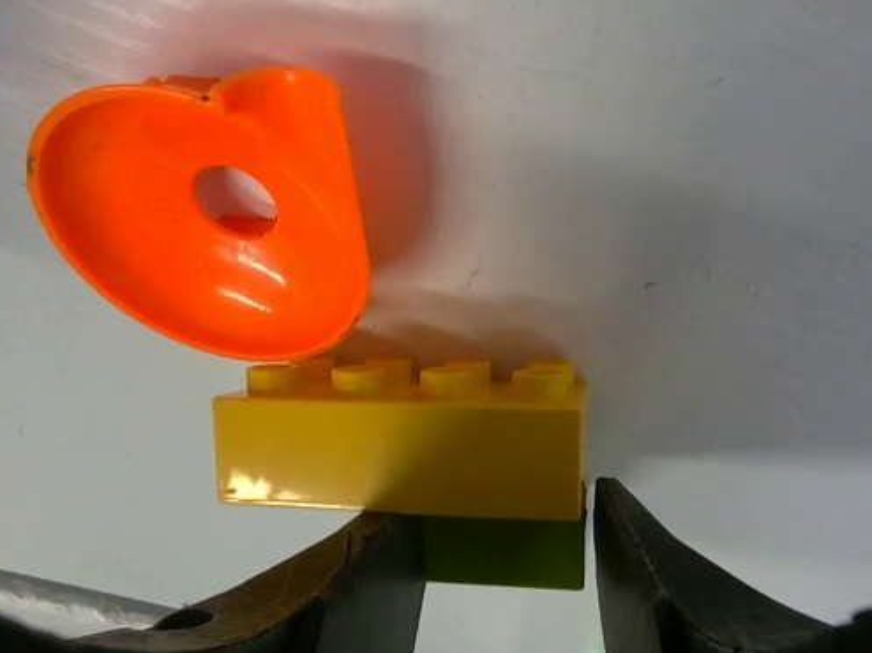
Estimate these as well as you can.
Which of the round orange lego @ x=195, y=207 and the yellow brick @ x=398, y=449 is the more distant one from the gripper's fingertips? The round orange lego.
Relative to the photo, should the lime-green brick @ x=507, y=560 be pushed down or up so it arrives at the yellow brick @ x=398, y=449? Up.
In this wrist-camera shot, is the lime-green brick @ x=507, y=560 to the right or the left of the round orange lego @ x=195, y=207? Right.
